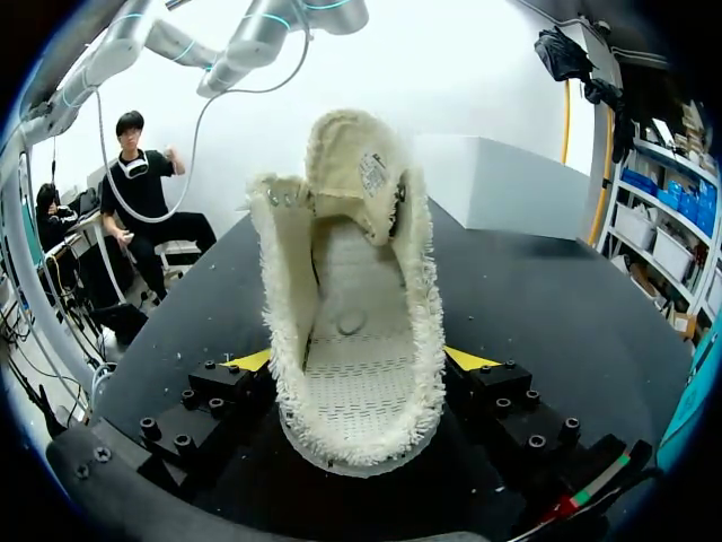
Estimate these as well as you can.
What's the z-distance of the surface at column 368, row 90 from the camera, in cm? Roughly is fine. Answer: 116 cm
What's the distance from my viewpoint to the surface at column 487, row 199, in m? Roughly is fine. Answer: 0.31 m
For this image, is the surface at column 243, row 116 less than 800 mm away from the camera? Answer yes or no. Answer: no
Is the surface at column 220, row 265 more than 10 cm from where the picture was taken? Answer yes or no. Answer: yes
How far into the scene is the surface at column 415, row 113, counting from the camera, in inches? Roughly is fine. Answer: 49 in
